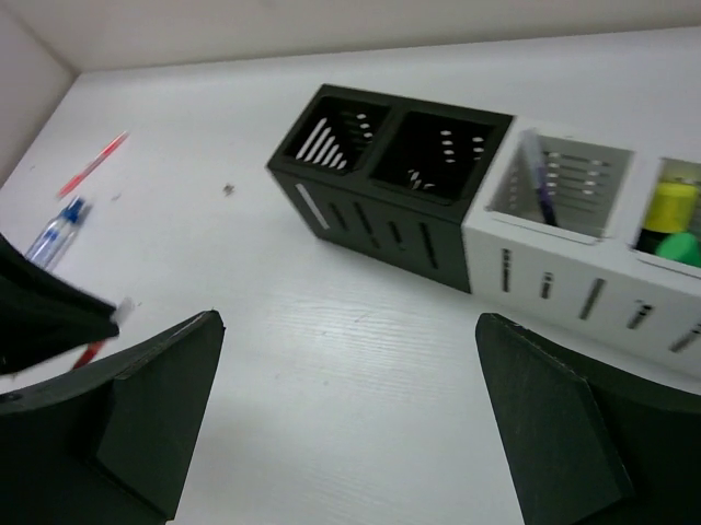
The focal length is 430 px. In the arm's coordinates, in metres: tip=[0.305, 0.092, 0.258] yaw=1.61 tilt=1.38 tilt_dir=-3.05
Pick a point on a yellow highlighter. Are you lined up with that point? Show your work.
Yellow highlighter: pixel (670, 202)
Where the gripper would land if lowered vertically: (435, 431)
Gap right in the image ≈ 0.183 m
Gap up in the image ≈ 0.120 m
Image right, in the arm's axes = (cos(yaw), sin(yaw)) = (cos(1.61), sin(1.61)) = (-0.039, 0.999)
Image up, in the arm's axes = (-sin(yaw), cos(yaw)) = (-0.999, -0.039)
Move = gap right * image right + gap up * image up = 0.183 * (-0.039, 0.999) + 0.120 * (-0.999, -0.039) = (-0.127, 0.178) m
Target = tip + move = (0.305, 0.092) + (-0.127, 0.178) = (0.178, 0.270) m
Length of the move = sqrt((-0.127)^2 + 0.178^2) = 0.219 m
Lined up (within 0.02 m)? 0.219 >= 0.02, so no
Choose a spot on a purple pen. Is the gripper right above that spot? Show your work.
Purple pen: pixel (537, 165)
Where the gripper would land if lowered vertically: (435, 431)
Gap right in the image ≈ 0.107 m
Gap up in the image ≈ 0.167 m
Image right, in the arm's axes = (cos(yaw), sin(yaw)) = (cos(1.61), sin(1.61)) = (-0.039, 0.999)
Image up, in the arm's axes = (-sin(yaw), cos(yaw)) = (-0.999, -0.039)
Move = gap right * image right + gap up * image up = 0.107 * (-0.039, 0.999) + 0.167 * (-0.999, -0.039) = (-0.171, 0.100) m
Target = tip + move = (0.305, 0.092) + (-0.171, 0.100) = (0.134, 0.192) m
Length of the move = sqrt((-0.171)^2 + 0.100^2) = 0.198 m
Lined up (within 0.02 m)? 0.198 >= 0.02, so no
